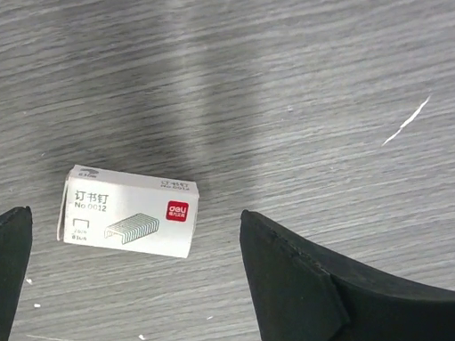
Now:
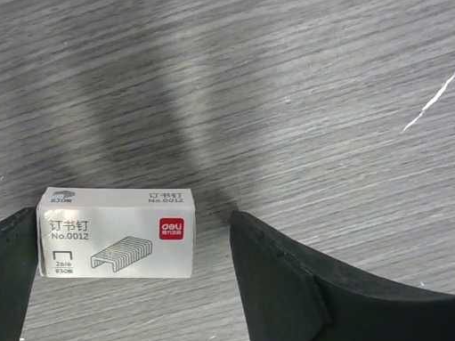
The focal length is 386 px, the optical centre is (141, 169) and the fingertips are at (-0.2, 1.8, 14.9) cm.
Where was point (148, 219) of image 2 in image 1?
[158, 200]
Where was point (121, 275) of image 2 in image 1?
[129, 248]
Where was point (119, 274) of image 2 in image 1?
[127, 247]
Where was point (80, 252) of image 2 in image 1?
[97, 222]
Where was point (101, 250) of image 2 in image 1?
[114, 222]
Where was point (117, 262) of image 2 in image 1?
[126, 235]
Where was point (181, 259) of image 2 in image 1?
[182, 239]
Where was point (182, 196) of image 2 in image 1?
[188, 186]
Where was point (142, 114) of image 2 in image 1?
[168, 109]
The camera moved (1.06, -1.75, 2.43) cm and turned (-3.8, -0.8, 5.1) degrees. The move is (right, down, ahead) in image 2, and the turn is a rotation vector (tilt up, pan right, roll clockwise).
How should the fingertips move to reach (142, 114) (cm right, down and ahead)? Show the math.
Match in image 1: (168, 109)
Lens distortion: small
With the camera's turn undone = (168, 109) rotated by (3.8, 0.8, -5.1) degrees = (167, 80)
Parallax in y = 80 - 114 = -34 px
Pixels from centre = 80 - 169 = -89 px
Depth = (focal length * move down - pixels from centre * move ahead) / parallax = (386 * (-1.75) - (-89) * 2.43) / (-34) = (-675.5 - (-216.27)) / (-34) = -459.23 / (-34) = 13.5 cm
Right of the camera = (x - centre x) * depth / focal length = (142 - 141) * 13.5 / 386 = 0.0 cm
Down from the camera = (y - centre y) * depth / focal length = (114 - 169) * 13.5 / 386 = -1.9 cm
From the fingertips = (right, down, depth) - fingertips = (0.0, -1.9, 13.5) - (-0.2, 1.8, 14.9) = (0.2, -3.7, -1.4) cm
Between the fingers? no
